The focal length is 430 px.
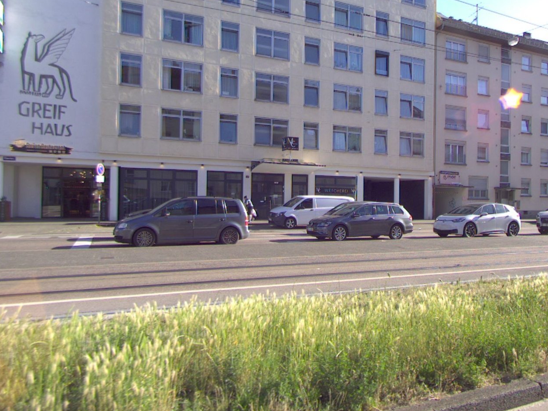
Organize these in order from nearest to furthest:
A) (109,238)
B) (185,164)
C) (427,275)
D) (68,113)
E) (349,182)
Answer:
(427,275) < (109,238) < (68,113) < (185,164) < (349,182)

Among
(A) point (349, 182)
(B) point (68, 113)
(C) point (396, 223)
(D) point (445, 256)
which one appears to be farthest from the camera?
(A) point (349, 182)

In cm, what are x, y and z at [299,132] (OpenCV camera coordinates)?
(179, -475, 2877)

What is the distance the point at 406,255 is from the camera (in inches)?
446

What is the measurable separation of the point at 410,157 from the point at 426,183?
2.80 metres

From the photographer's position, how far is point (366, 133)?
30635 mm

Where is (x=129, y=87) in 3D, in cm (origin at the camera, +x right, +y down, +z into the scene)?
(-817, -644, 2507)

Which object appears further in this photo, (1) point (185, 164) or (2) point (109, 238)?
(1) point (185, 164)

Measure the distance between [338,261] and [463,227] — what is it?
10374 millimetres

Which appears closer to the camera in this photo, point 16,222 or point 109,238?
point 109,238

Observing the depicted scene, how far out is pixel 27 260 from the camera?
969cm

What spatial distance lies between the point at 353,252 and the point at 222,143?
17.0 metres

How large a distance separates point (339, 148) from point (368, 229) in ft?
45.8

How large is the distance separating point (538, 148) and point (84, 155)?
3769 centimetres

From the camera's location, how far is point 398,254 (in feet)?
37.0

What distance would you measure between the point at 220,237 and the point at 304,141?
16.1 metres

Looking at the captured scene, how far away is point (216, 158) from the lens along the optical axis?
89.2 ft

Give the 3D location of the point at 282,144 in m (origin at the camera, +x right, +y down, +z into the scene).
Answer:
(0.61, -3.68, 27.07)

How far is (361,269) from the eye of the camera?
9.15 m

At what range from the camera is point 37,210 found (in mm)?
26580

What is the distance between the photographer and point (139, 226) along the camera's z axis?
44.6ft

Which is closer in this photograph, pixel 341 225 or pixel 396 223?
pixel 341 225

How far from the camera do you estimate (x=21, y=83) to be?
23459 mm
